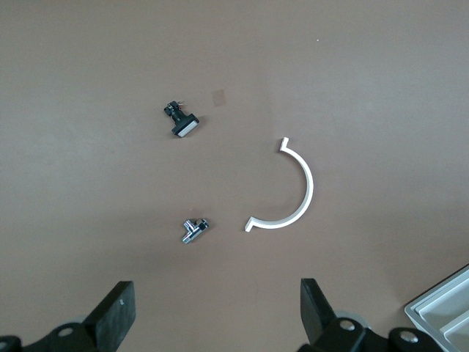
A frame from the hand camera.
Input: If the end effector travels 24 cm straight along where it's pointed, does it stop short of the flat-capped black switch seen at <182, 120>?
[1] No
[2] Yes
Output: [2] Yes
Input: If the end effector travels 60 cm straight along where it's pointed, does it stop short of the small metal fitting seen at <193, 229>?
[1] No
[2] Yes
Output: [1] No
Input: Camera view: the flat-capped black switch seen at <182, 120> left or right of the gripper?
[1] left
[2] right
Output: [1] left
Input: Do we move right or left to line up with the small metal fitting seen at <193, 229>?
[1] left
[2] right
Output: [1] left
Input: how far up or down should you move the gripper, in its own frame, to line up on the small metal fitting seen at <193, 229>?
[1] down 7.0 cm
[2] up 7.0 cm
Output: [1] down 7.0 cm
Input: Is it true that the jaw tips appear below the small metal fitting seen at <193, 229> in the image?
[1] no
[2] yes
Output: [2] yes
